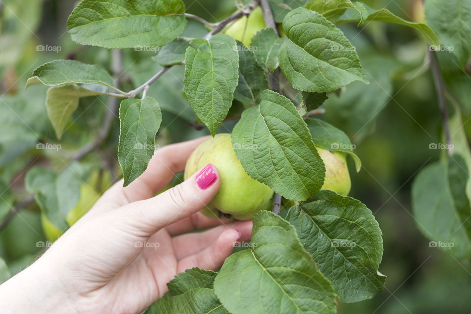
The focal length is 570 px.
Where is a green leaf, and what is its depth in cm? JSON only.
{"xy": [342, 243], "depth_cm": 35.9}
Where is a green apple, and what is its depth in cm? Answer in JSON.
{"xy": [232, 181], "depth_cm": 36.8}
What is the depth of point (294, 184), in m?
0.34
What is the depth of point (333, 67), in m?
0.34
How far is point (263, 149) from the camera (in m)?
0.34
